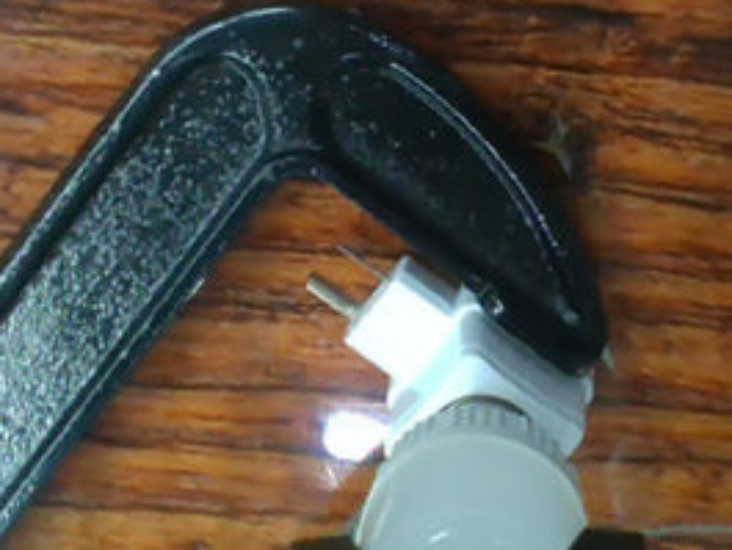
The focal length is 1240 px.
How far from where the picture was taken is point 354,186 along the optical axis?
322mm

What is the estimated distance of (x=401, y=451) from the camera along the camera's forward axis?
0.25 m

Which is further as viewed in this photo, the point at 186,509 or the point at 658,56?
the point at 186,509

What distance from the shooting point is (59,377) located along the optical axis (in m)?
0.36

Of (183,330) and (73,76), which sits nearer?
(73,76)

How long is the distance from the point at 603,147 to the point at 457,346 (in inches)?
2.60

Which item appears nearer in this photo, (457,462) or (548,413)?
(457,462)

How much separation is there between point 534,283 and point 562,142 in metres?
0.04

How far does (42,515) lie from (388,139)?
169 mm

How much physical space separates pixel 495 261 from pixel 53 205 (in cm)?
11.9

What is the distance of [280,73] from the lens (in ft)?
1.03

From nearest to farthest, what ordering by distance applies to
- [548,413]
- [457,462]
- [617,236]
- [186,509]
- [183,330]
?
1. [457,462]
2. [548,413]
3. [617,236]
4. [183,330]
5. [186,509]

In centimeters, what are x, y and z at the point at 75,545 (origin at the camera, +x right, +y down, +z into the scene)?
(-8.8, 8.3, 40.2)

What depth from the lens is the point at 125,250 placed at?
34.4cm

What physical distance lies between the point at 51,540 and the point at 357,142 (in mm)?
169

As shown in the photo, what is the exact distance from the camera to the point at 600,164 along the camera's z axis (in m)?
0.33

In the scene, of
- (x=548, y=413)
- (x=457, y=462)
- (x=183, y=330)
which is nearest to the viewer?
(x=457, y=462)

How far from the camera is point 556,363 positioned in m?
0.33

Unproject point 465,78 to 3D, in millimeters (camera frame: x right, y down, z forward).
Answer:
(26, -51, 324)

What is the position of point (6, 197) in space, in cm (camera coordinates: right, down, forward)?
(-9.8, -2.2, 35.6)

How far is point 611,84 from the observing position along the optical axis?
1.048ft

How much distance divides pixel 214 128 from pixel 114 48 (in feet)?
0.12

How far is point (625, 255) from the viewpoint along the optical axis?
0.34 m
